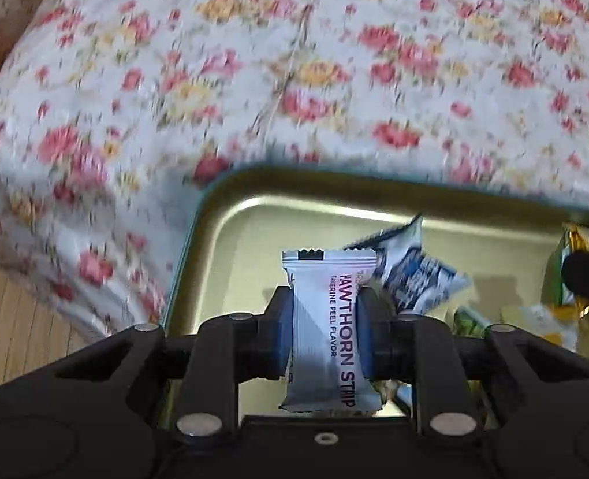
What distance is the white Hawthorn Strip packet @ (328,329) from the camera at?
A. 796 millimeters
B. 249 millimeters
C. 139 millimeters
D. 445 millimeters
C
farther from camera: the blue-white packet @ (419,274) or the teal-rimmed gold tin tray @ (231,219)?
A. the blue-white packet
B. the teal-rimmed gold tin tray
B
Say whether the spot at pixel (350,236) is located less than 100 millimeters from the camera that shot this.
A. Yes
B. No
B
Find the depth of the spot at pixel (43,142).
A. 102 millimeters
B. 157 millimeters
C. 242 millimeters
C
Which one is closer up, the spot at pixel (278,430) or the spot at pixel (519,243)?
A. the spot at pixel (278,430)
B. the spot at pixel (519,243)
A
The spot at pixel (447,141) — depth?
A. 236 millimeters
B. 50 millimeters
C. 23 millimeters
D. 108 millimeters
A
